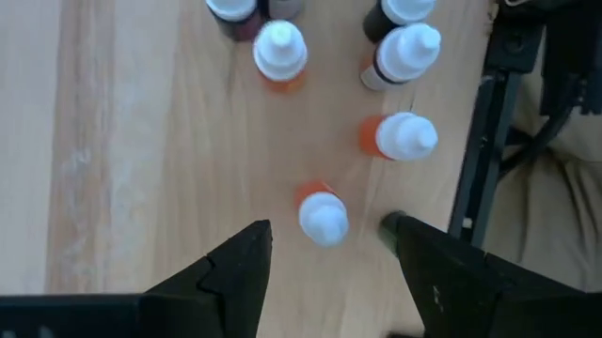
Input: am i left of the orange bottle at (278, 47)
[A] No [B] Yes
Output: A
